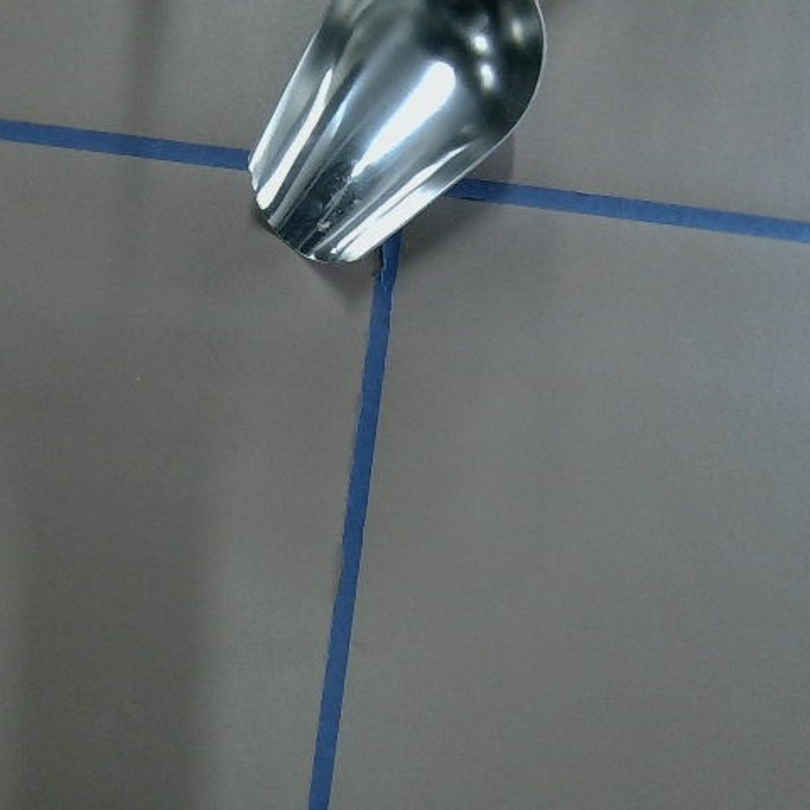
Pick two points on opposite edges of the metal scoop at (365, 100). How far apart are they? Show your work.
Physical size ≈ 9.0 cm
Endpoints: (299, 66), (480, 160)
Size in pixels = √((480 − 299)² + (160 − 66)²) = 204 px
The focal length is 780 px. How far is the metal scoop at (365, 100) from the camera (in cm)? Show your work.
Depth = focal length × physical size ÷ size in pixels = 780 × 9.0 ÷ 204 = 34.4 cm
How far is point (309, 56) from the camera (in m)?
0.34
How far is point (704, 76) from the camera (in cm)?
37.4
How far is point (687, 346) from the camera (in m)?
0.38
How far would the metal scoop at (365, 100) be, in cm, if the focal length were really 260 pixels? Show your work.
Depth = focal length × physical size ÷ size in pixels = 260 × 9.0 ÷ 204 = 11.5 cm
